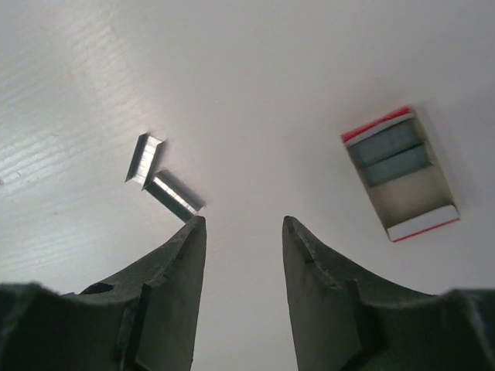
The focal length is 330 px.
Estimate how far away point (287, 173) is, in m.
0.196
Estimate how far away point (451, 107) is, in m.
0.169
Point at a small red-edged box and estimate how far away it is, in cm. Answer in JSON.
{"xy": [388, 147], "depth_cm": 17.5}
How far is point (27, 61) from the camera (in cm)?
20.2
